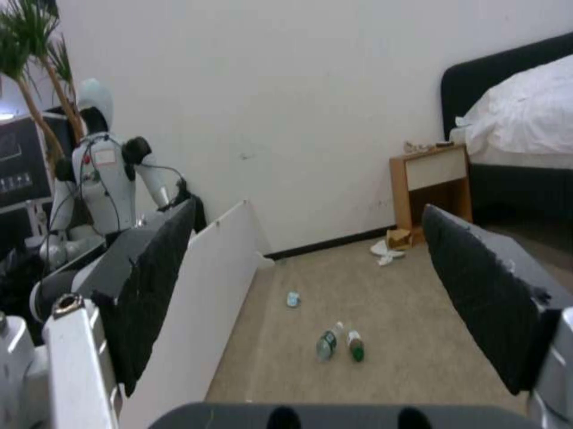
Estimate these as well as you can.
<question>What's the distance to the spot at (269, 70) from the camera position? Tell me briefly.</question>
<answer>From the lens, the spot at (269, 70) is about 217 cm away.</answer>
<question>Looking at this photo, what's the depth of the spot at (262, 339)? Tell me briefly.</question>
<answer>From the viewpoint of this photo, the spot at (262, 339) is 131 cm away.</answer>
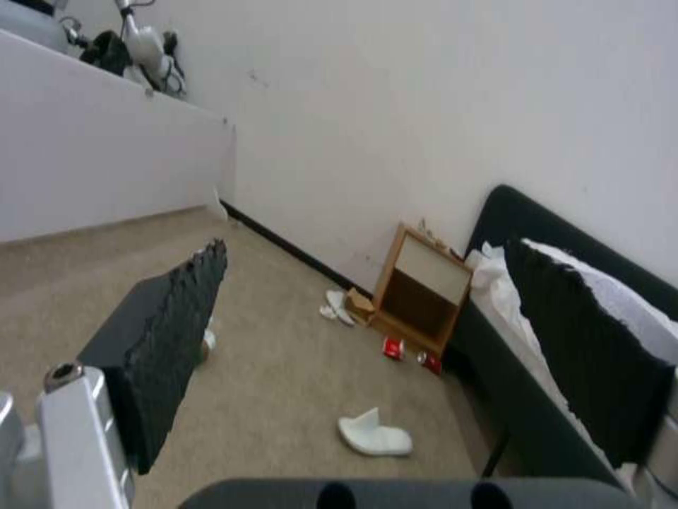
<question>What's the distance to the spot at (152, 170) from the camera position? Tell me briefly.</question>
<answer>From the lens, the spot at (152, 170) is about 142 cm away.</answer>
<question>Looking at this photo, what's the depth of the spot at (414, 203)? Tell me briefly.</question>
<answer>From the viewpoint of this photo, the spot at (414, 203) is 205 cm away.</answer>
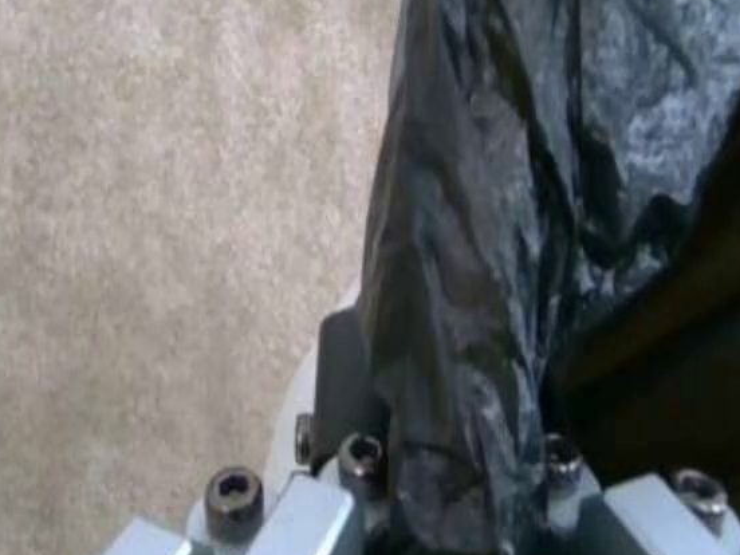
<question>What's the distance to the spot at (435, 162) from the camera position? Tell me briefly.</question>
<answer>From the lens, the spot at (435, 162) is about 12 cm away.</answer>
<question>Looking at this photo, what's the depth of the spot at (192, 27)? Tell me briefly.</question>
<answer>From the viewpoint of this photo, the spot at (192, 27) is 59 cm away.</answer>
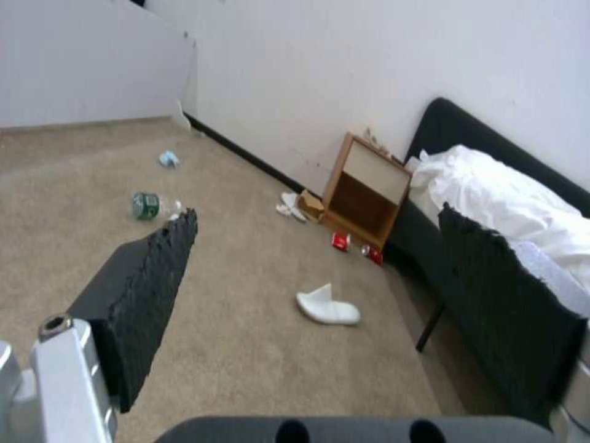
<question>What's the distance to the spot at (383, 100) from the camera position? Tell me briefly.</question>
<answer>From the lens, the spot at (383, 100) is about 194 cm away.</answer>
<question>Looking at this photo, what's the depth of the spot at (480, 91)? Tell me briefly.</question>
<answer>From the viewpoint of this photo, the spot at (480, 91) is 189 cm away.</answer>
